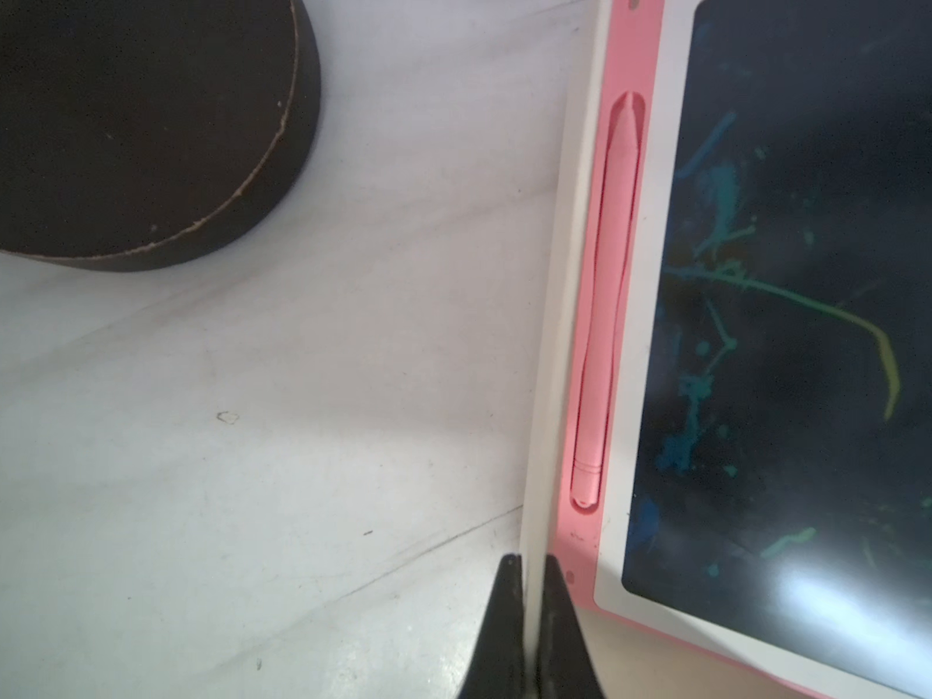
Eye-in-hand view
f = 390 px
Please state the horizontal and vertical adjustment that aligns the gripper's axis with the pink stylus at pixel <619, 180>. right by 3.0 cm / up by 7.7 cm
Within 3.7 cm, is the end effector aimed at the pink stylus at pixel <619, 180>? no
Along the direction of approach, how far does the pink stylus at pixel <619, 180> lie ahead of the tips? roughly 6.7 cm
